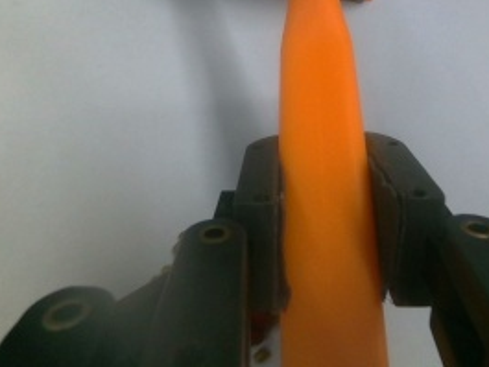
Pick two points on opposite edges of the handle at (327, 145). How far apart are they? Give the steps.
Actual size ≈ 2.0 cm
Edges: (279, 148), (365, 144)
Apparent size = √((365 - 279)² + (148 - 144)²) = 86 px
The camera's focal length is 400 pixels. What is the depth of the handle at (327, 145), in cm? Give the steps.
Depth = focal length · actual size / apparent size = 400 · 2.0 / 86 = 9.3 cm
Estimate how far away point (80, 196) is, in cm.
14.4
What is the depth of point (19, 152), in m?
0.147
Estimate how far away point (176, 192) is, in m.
0.152
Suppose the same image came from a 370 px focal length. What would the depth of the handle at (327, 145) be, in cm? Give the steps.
Depth = focal length · actual size / apparent size = 370 · 2.0 / 86 = 8.6 cm
